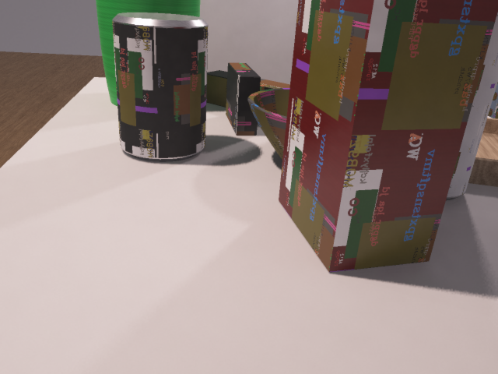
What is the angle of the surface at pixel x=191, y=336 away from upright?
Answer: 90°
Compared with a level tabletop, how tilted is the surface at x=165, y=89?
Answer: 90°
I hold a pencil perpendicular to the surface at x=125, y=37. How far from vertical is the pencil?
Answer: 90°
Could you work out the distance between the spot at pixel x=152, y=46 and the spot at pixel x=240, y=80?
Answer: 4.4 in
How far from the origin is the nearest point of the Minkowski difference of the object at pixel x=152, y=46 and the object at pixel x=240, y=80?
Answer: 1.7 in
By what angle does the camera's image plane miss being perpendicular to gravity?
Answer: 65°
